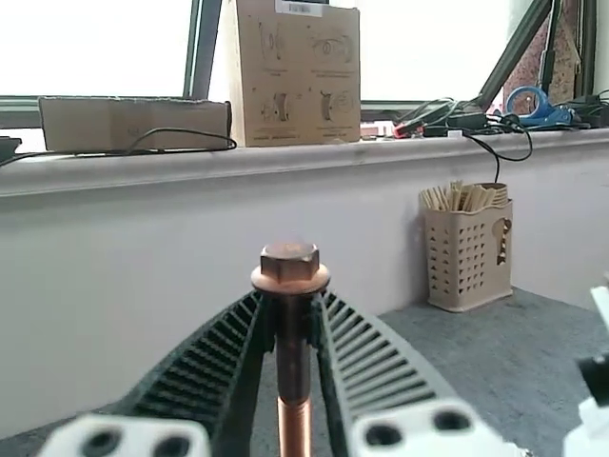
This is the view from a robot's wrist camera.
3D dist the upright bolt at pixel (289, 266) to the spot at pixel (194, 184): 0.406 m
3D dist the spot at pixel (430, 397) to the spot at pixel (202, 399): 0.045 m
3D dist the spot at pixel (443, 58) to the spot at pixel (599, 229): 0.613 m
